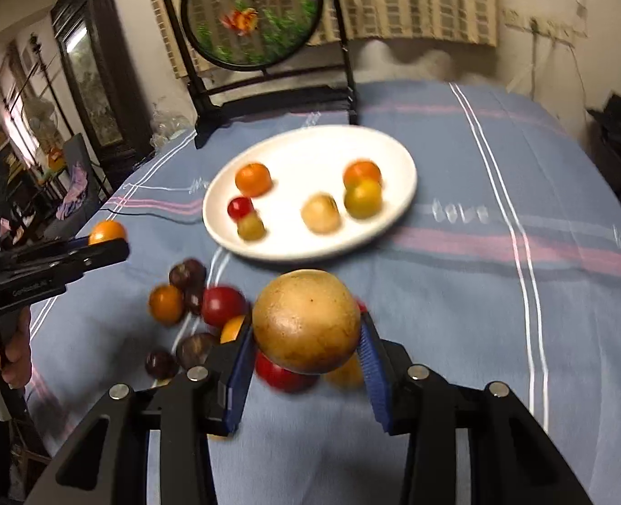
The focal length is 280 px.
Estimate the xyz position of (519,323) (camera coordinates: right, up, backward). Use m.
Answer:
(0.170, -0.058, -0.175)

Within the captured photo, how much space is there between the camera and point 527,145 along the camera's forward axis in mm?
312

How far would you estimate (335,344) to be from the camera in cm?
9.6

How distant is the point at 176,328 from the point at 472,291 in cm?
27.7

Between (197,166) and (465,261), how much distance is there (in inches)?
18.31

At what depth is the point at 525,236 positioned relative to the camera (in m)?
0.22

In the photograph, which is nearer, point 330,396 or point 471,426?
point 471,426

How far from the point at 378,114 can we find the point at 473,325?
1.373ft

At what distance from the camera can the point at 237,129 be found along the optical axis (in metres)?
0.54

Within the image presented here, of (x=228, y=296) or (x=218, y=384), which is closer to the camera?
(x=218, y=384)

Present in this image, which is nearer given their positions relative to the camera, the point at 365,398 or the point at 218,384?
the point at 218,384

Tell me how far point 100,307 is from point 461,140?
1.837ft

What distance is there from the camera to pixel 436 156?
1.107 ft

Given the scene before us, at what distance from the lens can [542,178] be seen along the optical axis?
26.4 centimetres

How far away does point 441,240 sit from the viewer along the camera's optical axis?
0.817 ft

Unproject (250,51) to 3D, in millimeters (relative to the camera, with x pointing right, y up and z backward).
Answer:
(-121, 403, -446)

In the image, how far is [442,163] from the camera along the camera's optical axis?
0.33 meters

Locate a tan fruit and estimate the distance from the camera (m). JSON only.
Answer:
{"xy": [306, 321], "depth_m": 0.097}
